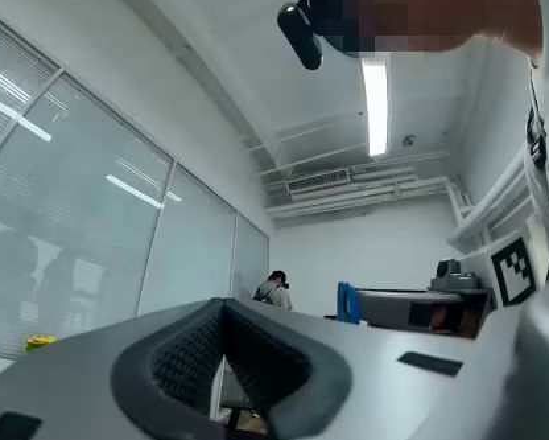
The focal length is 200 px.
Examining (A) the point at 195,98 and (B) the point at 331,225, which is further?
(B) the point at 331,225

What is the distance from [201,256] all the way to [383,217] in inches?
98.12

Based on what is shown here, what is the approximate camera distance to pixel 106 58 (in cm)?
77.2

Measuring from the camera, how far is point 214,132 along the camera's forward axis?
193.8cm

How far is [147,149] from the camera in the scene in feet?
3.747

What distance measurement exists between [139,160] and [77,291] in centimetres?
89.6

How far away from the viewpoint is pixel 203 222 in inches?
65.20

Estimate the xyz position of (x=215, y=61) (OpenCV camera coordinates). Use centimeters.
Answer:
(-46.4, -147.6, 146.9)

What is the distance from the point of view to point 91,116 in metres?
0.746

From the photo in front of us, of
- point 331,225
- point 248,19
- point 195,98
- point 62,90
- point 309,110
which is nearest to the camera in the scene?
point 62,90

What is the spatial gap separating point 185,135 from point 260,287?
1779 mm

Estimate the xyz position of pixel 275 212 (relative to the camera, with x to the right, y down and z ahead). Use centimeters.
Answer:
(1.3, -11.6, 299.1)

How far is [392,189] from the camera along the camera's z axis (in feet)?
8.145

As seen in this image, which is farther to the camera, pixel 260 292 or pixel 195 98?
pixel 260 292

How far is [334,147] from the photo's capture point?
2617 mm

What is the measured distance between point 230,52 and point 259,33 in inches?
12.74

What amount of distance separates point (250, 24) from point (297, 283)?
9.799ft

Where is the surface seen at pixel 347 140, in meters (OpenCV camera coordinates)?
(0.975, -0.990, 2.498)

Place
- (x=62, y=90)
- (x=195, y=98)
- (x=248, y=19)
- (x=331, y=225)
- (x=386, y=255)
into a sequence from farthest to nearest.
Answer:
(x=331, y=225), (x=386, y=255), (x=195, y=98), (x=248, y=19), (x=62, y=90)

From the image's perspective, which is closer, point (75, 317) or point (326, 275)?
point (75, 317)

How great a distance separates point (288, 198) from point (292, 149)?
2.607ft

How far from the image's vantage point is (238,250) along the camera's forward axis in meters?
2.140

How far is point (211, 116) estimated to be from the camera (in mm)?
1912
